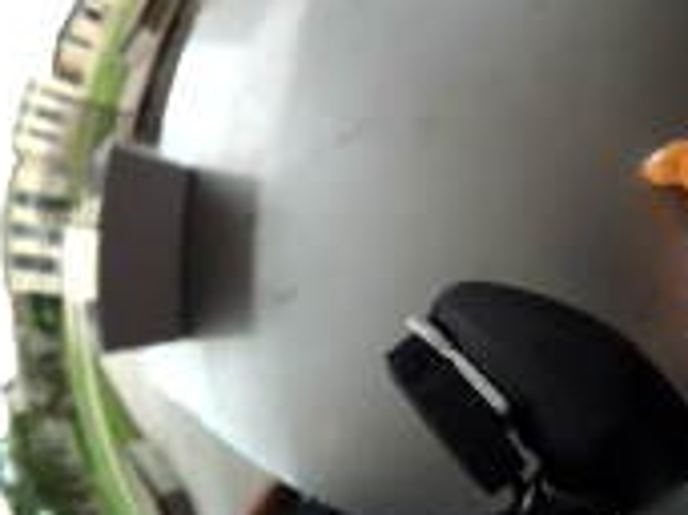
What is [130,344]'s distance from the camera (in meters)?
0.465

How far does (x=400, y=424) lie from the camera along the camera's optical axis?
276mm

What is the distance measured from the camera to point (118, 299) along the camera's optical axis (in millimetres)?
448

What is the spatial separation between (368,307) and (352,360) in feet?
0.184

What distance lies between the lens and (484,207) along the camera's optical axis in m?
0.229

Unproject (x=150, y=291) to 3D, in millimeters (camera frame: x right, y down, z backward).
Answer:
(-315, 72, -486)

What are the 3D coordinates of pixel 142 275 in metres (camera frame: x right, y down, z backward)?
(-0.324, 0.047, -0.474)

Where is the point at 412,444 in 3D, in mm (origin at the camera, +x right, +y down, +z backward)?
(55, 175, -271)

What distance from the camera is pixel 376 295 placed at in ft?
0.949

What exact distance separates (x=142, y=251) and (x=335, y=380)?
371 mm

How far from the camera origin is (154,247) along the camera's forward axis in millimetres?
490

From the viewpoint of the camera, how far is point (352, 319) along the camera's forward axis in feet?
0.994

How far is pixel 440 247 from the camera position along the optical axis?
9.97 inches

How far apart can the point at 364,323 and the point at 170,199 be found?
0.415 meters

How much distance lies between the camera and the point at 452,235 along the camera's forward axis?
246 mm

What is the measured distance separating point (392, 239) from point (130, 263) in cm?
42.2
